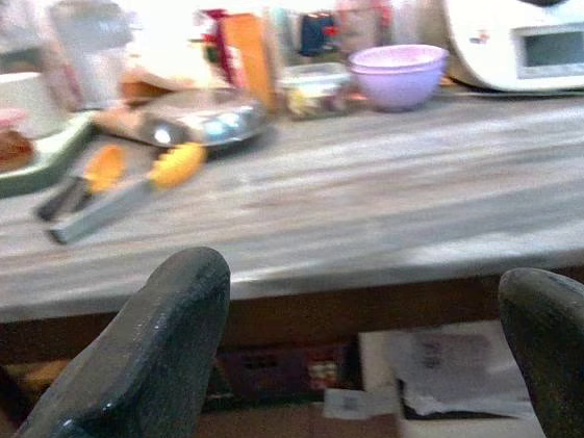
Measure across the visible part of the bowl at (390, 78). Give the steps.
Physical span ≈ 11.9 cm
Endpoints: (356, 78), (439, 78)
Span in pixels = 439 − 356 = 83 px
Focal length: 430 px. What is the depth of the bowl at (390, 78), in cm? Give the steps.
Distance = focal length × physical span / span in pixels = 430 × 11.9 / 83 = 61.7 cm
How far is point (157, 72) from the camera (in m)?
0.578
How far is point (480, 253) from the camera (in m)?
0.296
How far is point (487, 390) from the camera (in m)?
0.731
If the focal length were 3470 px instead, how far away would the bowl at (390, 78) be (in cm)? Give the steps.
Distance = focal length × physical span / span in pixels = 3470 × 11.9 / 83 = 497.5 cm
